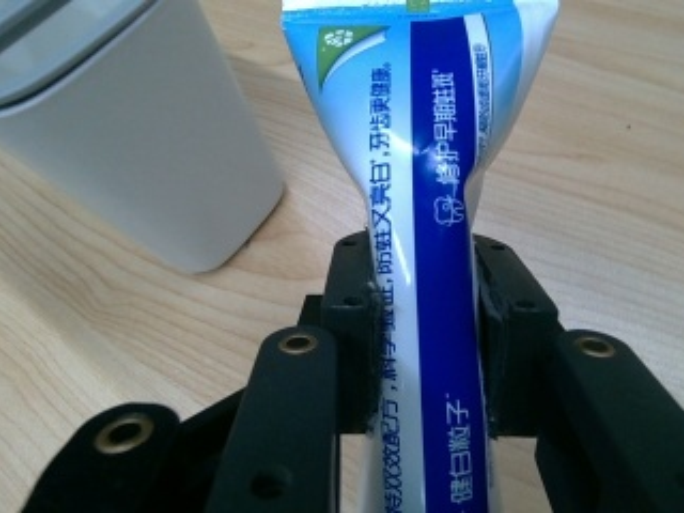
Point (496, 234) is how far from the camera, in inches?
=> Roughly 7.9 in
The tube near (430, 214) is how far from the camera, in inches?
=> Roughly 3.2 in
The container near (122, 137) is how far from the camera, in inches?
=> Roughly 5.9 in
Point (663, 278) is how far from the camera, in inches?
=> Roughly 6.9 in
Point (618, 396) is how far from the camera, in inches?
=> Roughly 2.3 in
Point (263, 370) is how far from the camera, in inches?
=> Roughly 2.6 in
